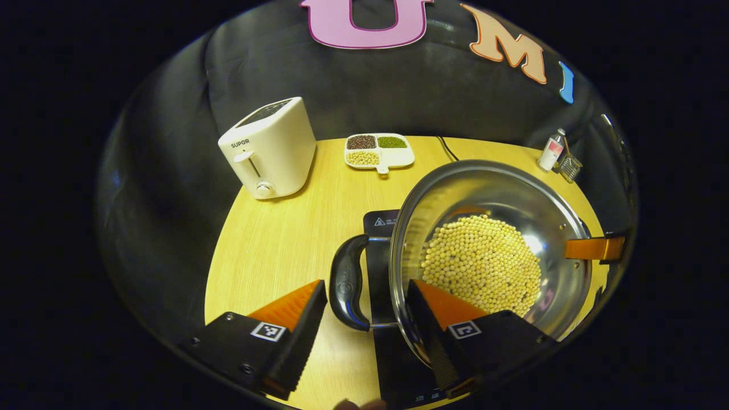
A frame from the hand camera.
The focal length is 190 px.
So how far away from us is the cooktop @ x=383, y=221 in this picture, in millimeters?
230 mm.
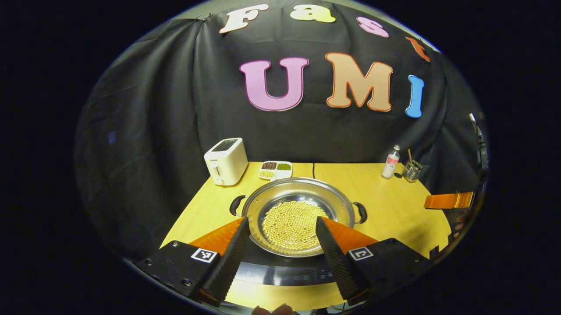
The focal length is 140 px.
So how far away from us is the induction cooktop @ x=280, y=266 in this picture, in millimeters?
240 mm.
